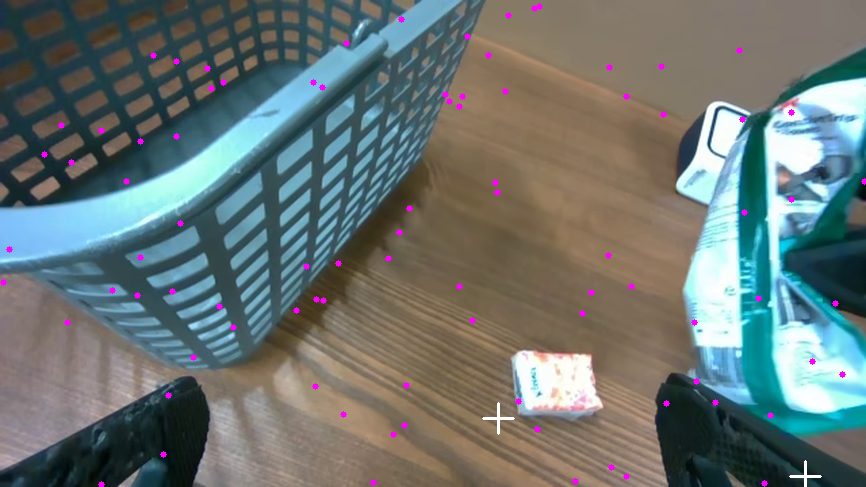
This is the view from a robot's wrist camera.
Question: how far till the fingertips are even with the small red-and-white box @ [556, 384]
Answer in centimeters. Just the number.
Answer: 22.4

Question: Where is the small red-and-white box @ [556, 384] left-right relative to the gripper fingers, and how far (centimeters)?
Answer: 11.0 to the right

